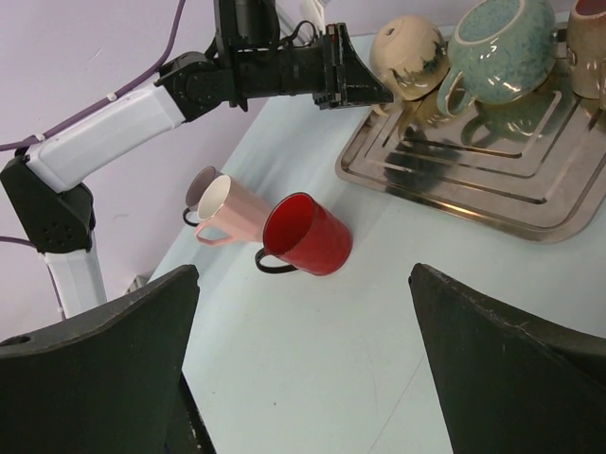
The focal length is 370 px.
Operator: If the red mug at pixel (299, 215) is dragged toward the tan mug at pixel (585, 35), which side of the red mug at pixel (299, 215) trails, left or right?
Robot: left
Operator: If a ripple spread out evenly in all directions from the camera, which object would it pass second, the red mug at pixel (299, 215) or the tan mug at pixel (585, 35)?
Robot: the red mug
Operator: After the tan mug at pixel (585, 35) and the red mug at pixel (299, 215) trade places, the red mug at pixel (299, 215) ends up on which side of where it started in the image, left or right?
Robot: right
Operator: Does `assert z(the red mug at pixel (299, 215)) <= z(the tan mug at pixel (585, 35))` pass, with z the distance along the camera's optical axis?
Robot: no
